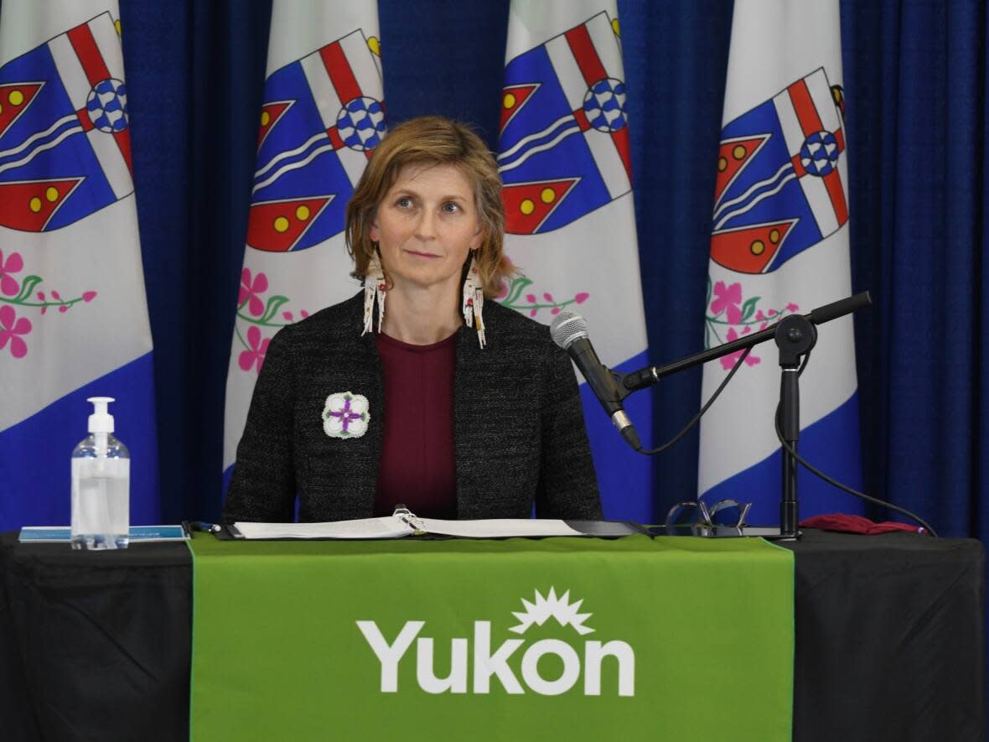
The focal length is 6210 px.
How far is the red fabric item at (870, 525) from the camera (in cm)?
773.9
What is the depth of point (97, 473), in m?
7.523
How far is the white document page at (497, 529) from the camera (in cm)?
768.2
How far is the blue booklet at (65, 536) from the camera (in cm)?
761.0
